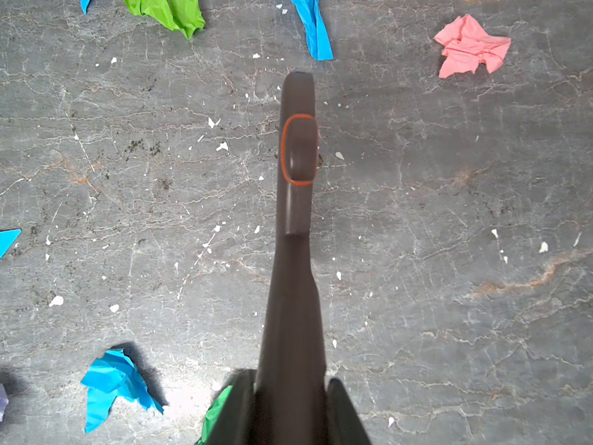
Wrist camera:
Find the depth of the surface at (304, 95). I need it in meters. 0.154 meters.
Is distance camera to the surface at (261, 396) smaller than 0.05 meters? No.
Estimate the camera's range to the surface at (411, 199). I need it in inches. 12.2 inches.
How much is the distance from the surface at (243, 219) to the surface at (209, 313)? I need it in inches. 3.3 inches.
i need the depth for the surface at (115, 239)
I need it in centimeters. 29.7 centimeters.
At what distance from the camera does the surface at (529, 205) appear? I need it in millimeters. 315 millimeters.
